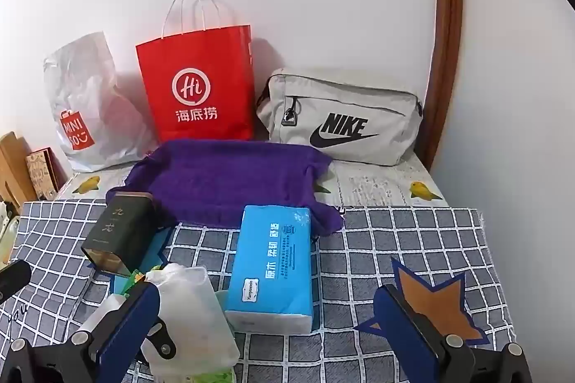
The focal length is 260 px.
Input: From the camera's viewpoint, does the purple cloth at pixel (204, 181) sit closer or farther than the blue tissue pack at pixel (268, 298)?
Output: farther
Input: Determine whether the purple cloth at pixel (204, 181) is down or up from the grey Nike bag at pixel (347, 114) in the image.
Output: down
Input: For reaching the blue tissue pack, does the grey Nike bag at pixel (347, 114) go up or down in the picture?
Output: down
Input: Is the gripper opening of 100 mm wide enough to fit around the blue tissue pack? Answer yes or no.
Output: yes
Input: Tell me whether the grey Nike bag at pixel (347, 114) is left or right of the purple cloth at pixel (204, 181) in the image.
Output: right
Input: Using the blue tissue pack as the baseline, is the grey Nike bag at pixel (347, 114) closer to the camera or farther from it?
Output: farther
